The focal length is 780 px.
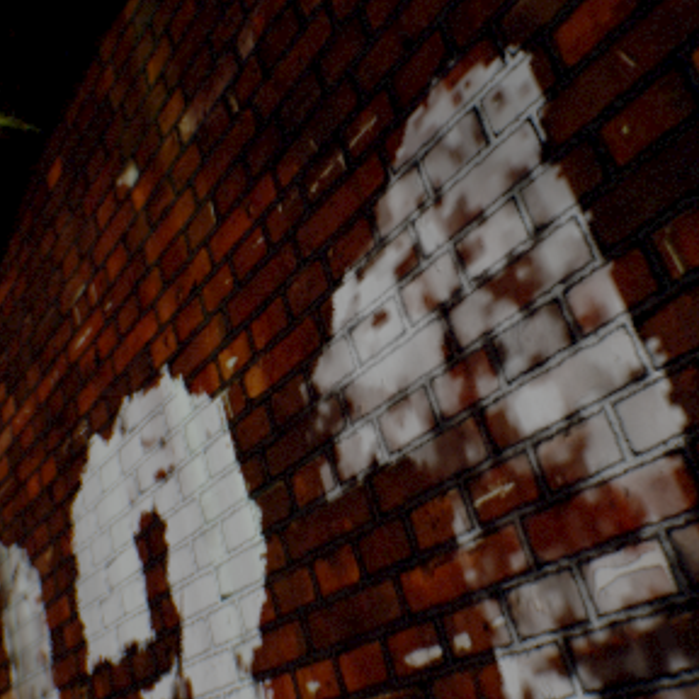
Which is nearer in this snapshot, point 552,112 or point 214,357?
point 552,112

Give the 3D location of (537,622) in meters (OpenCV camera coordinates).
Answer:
(0.29, 0.41, 1.17)

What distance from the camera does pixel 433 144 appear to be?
1.35 metres

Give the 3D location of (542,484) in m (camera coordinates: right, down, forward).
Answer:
(0.30, 0.20, 1.17)

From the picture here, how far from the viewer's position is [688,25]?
3.24ft

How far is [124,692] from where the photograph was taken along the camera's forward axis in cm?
230

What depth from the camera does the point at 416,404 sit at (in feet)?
4.54

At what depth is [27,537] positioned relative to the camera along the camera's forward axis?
2.95m

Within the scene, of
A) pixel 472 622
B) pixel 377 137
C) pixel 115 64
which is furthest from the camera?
pixel 115 64

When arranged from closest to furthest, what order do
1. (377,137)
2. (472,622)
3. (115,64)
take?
(472,622)
(377,137)
(115,64)

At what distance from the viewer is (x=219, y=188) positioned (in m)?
1.92

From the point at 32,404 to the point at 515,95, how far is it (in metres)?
2.30

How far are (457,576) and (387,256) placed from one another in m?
0.58

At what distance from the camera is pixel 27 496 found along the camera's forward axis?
2959 mm

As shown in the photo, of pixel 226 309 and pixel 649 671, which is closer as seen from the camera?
pixel 649 671

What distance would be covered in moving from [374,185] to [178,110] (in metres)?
0.86

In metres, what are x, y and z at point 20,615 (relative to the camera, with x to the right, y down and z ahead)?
(-1.20, 0.98, 3.00)

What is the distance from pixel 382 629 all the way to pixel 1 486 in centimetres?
226

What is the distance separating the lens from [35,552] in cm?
289

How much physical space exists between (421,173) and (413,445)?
0.49 meters

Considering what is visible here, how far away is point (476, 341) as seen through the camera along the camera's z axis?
1273 mm

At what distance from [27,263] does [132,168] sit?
92 cm
